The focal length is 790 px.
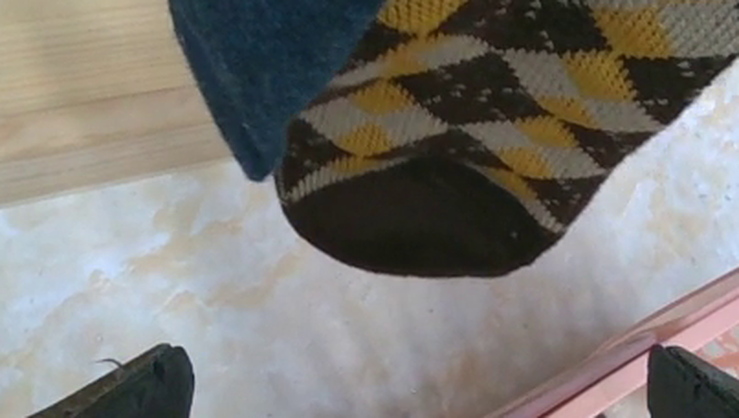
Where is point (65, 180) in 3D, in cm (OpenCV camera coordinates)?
(-12.2, -1.1, 32.9)

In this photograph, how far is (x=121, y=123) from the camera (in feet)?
1.004

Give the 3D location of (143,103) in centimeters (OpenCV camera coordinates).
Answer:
(-8.5, -4.0, 31.1)

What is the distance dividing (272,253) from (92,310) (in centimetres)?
8.1

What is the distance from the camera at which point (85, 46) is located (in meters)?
0.362

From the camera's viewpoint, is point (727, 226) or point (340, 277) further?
point (727, 226)

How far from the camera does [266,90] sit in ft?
0.401

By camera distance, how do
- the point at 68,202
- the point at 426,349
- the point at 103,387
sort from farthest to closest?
the point at 426,349 → the point at 68,202 → the point at 103,387

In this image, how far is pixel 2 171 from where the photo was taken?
30.1 cm

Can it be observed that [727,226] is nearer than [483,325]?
No

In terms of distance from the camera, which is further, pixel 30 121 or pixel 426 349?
pixel 426 349

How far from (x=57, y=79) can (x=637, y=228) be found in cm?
30.9

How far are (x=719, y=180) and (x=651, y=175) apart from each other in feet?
0.175

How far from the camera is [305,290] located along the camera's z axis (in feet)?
1.201

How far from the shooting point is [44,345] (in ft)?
1.055

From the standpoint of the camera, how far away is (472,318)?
391 millimetres

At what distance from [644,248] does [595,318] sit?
0.188 ft

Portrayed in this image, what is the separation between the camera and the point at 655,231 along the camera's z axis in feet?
1.475

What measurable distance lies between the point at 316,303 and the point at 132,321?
8.1 centimetres

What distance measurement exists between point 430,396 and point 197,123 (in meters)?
0.163

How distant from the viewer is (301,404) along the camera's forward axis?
0.348 metres

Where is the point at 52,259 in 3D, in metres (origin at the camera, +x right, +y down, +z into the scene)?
(-0.130, 0.021, 0.333)

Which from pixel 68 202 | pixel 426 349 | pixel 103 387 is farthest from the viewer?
pixel 426 349
